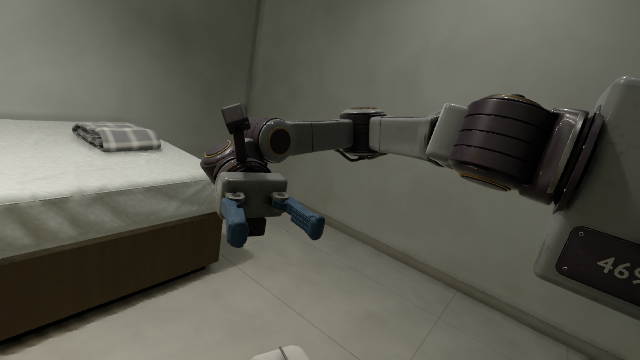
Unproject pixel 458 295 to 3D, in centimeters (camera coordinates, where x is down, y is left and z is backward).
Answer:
(74.6, -89.5, -201.0)

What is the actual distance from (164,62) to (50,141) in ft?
3.635

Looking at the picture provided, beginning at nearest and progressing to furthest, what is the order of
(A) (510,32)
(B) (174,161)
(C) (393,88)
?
(B) (174,161)
(A) (510,32)
(C) (393,88)

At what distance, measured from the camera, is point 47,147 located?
4.797 ft

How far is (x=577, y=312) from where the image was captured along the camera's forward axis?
1686 mm

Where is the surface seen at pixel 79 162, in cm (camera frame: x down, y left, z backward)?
(-7.6, 104.5, -135.3)

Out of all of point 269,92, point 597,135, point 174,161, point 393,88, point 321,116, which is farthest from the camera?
point 269,92

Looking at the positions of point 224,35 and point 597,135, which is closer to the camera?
point 597,135

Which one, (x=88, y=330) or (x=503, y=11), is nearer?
(x=88, y=330)

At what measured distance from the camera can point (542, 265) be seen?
12.64 inches

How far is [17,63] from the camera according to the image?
1780 mm

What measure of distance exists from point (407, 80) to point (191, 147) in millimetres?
1914

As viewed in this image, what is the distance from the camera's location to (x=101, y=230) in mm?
1206

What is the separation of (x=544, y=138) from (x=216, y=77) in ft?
9.301

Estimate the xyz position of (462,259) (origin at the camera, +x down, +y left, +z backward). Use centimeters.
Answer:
(51.7, -92.6, -202.3)

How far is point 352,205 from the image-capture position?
2497mm

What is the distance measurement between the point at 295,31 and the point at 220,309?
7.317 feet

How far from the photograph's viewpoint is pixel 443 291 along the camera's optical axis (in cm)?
202.2

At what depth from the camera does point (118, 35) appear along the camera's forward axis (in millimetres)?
2108

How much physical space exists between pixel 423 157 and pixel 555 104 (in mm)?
1679

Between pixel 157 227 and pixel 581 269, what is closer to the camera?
pixel 581 269

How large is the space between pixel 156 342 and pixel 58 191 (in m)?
0.691

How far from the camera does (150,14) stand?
221.5 centimetres
